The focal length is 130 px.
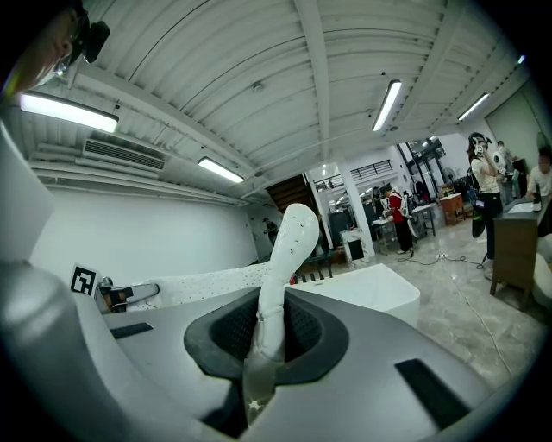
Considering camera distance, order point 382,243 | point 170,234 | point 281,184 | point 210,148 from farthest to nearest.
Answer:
point 281,184 → point 382,243 → point 170,234 → point 210,148

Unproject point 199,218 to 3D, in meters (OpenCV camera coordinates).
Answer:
(-1.851, -0.073, 2.965)

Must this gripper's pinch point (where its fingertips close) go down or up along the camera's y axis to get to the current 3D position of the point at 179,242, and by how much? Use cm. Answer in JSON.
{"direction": "down", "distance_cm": 36.3}

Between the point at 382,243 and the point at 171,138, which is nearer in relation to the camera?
the point at 171,138

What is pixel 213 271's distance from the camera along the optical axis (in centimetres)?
288.4

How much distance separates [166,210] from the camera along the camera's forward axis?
219.7cm

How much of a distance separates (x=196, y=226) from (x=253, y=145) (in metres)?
2.189

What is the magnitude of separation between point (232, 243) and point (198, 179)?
81.07 inches

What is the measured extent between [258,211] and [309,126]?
3481 millimetres

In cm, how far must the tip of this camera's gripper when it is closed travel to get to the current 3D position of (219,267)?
347.6

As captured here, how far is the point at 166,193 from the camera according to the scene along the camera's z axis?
2143 mm

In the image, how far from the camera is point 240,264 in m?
3.844

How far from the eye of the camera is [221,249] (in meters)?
3.347

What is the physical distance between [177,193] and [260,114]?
2.215m

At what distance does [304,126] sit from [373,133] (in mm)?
1991

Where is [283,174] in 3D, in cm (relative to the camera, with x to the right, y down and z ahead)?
(23.8, -135.1, 363.8)

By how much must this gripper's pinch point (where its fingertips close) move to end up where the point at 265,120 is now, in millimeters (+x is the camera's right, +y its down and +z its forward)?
(-142, -1593, 1591)

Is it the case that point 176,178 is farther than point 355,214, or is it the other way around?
point 355,214

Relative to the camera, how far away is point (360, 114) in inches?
70.10

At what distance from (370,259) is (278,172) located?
3.206 meters

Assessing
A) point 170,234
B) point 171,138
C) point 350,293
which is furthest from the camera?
point 170,234

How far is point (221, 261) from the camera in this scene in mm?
3216

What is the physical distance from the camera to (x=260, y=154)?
2.546 m

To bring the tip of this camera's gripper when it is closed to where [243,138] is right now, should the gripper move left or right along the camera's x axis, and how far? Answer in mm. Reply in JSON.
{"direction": "left", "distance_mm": 521}

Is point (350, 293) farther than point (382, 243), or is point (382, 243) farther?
point (382, 243)

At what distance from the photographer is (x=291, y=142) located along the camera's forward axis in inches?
95.94

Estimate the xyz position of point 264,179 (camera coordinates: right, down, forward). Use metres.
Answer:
(-0.284, -1.135, 3.382)
